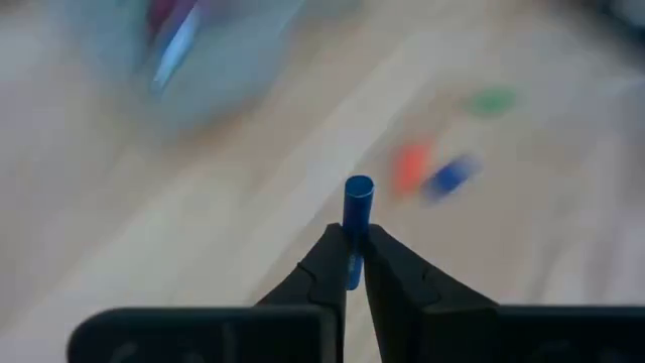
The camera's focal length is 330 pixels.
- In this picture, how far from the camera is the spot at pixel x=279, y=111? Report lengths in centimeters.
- Maybe 27.2 cm.
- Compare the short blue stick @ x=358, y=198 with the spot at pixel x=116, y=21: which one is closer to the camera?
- Pretty sure it's the short blue stick @ x=358, y=198.
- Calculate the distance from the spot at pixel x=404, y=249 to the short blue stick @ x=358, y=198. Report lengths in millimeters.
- That's roughly 18 mm.
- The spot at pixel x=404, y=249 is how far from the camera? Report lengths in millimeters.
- Its depth is about 85 mm.
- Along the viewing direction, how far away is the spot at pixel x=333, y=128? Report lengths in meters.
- Somewhere near 0.279 m.
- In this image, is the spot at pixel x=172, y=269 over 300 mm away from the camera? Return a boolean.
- False
